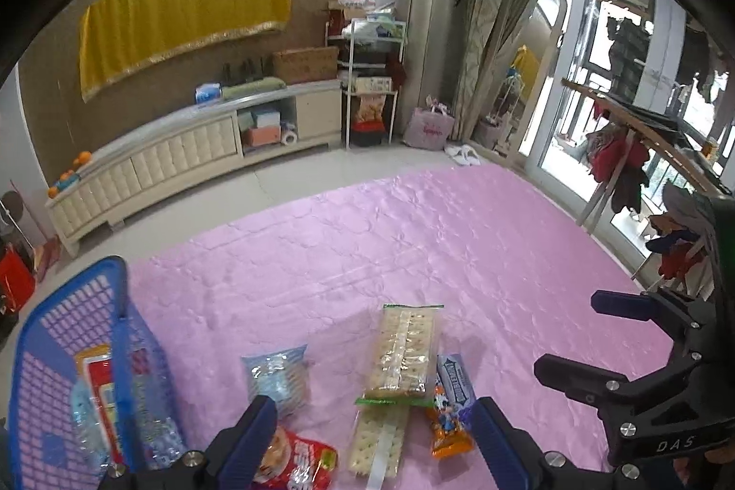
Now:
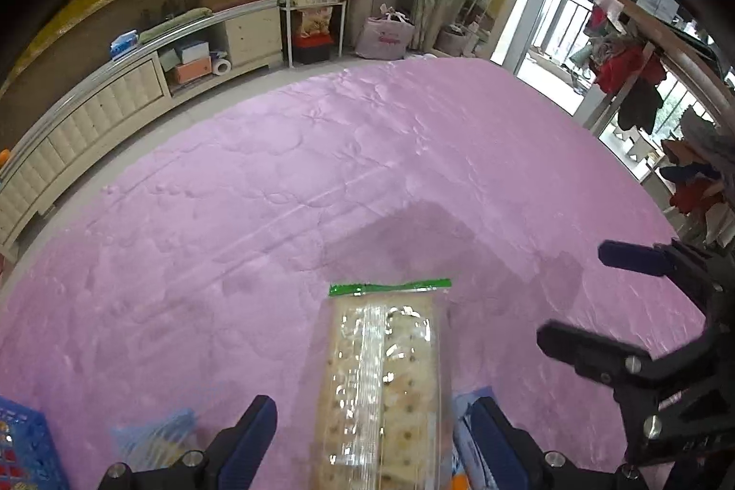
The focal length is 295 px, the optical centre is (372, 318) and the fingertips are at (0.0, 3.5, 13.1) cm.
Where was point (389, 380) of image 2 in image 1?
[409, 340]
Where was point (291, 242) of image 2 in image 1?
[364, 281]
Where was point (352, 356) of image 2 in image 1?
[392, 330]
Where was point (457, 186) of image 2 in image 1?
[457, 261]
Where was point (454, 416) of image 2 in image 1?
[439, 362]
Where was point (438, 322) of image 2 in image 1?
[436, 321]
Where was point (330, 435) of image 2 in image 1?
[379, 359]
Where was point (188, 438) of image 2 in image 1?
[302, 362]
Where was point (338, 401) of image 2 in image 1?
[384, 346]
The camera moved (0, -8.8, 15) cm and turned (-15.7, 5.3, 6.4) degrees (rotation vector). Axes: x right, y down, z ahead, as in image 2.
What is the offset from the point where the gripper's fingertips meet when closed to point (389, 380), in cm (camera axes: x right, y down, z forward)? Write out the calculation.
In image 1: (409, 340)
Lens distortion: small
With the camera's turn undone = (409, 340) rotated by (15.7, -5.3, -6.4) degrees = (380, 256)
Parallax in y = 256 - 380 = -124 px
Pixels from centre = 256 - 318 = -62 px
Depth = (focal length * move down - pixels from centre * move ahead) / parallax = (295 * (-8.8) - (-62) * 15) / (-124) = (-2596 - (-930)) / (-124) = -1666 / (-124) = 13.4 cm
Right of the camera = (x - centre x) * depth / focal length = (389 - 372) * 13.4 / 295 = 0.8 cm
Down from the camera = (y - centre y) * depth / focal length = (380 - 318) * 13.4 / 295 = 2.8 cm
From the fingertips = (right, down, depth) - fingertips = (0.8, 2.8, 13.4) - (0.0, 3.5, 13.1) = (0.8, -0.7, 0.3) cm
Is that point where the fingertips would close? maybe
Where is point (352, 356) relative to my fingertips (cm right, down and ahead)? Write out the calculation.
In image 1: (392, 330)
Lens distortion: small
With the camera's turn undone = (392, 330) rotated by (15.7, -5.3, -6.4) degrees = (361, 247)
Parallax in y = 247 - 356 = -109 px
Pixels from centre = 247 - 318 = -71 px
Depth = (focal length * move down - pixels from centre * move ahead) / parallax = (295 * (-8.8) - (-71) * 15) / (-109) = (-2596 - (-1065)) / (-109) = -1531 / (-109) = 14.0 cm
Right of the camera = (x - centre x) * depth / focal length = (352 - 372) * 14.0 / 295 = -0.9 cm
Down from the camera = (y - centre y) * depth / focal length = (356 - 318) * 14.0 / 295 = 1.8 cm
From the fingertips = (right, down, depth) - fingertips = (-0.9, 1.8, 14.0) - (0.0, 3.5, 13.1) = (-0.9, -1.7, 0.9) cm
Is that point where the fingertips would close? maybe
